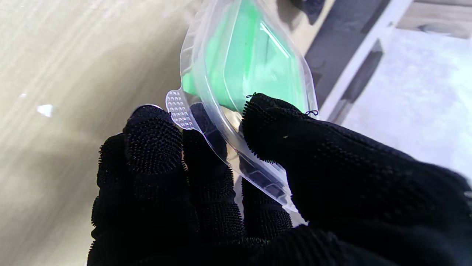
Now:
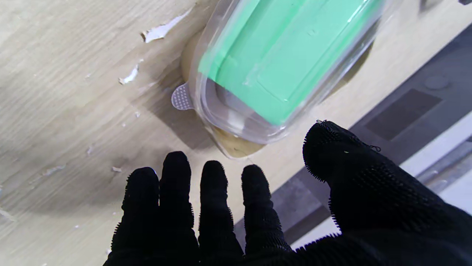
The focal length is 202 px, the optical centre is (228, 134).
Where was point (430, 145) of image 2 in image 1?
[326, 108]
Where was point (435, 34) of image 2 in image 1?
[309, 33]
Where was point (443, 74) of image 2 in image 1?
[322, 56]
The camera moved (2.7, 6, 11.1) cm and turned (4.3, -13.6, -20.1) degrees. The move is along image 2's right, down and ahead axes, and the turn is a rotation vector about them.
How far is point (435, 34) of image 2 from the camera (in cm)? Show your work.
Same point in image 1: (309, 33)
Lens distortion: too large to triangulate
Depth by eye ≈ 34.8 cm
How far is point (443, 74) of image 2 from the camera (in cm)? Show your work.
Same point in image 1: (322, 56)
Lens distortion: small
Without the rotation = (322, 56) rotated by (-4.3, 13.6, 20.1) degrees = (408, 112)
Parallax in y = 112 − 74 = 38 px
Pixels from centre = 112 − 134 = -22 px
Depth = (focal length × move down − pixels from centre × move ahead) ÷ parallax = (202 × 6 − (-22) × 11.1) ÷ 38 = (1212 − (-244.2)) ÷ 38 = 1456.2 ÷ 38 = 38.3 cm
